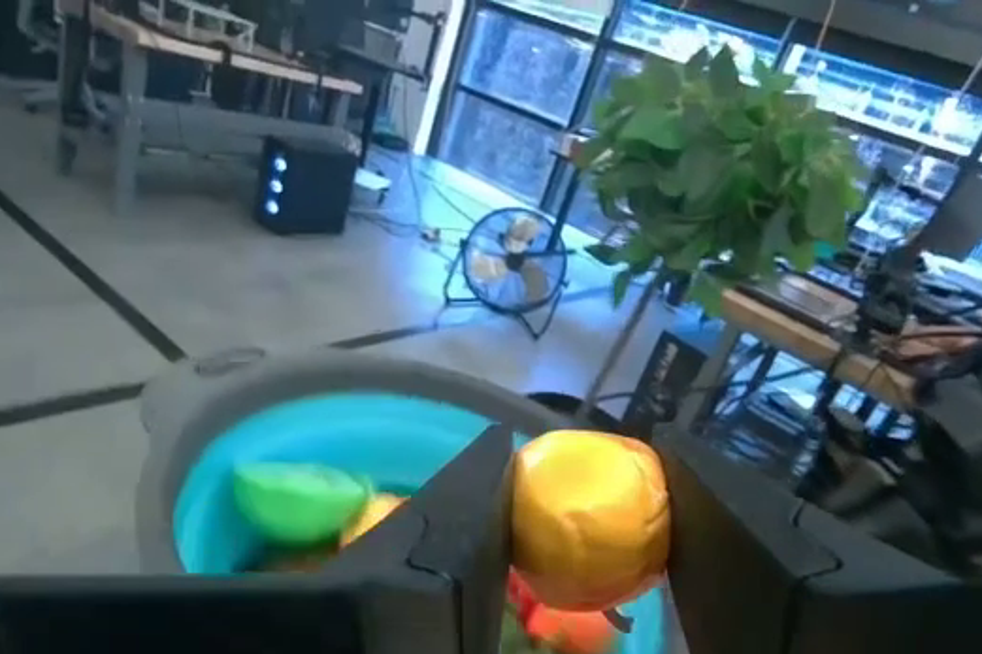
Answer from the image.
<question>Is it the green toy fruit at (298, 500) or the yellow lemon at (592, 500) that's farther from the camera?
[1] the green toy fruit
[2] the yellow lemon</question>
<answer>[1]</answer>
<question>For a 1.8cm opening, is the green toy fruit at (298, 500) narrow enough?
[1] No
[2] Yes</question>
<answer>[1]</answer>
